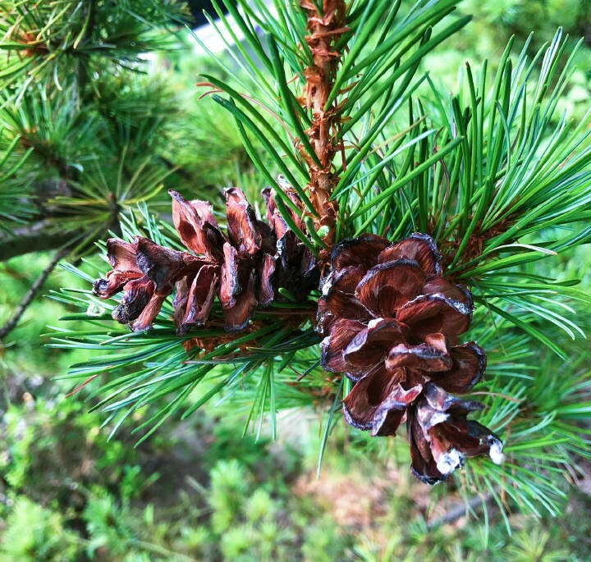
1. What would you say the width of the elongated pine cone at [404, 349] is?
3.6cm
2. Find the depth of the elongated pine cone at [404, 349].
15.0cm
